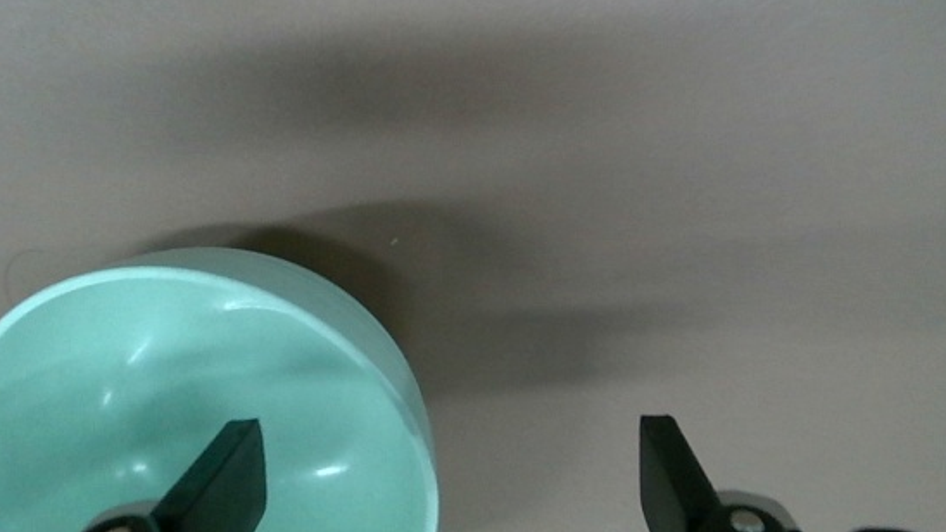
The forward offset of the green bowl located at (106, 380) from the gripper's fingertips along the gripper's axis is 56 millimetres.
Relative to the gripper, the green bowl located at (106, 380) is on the left.
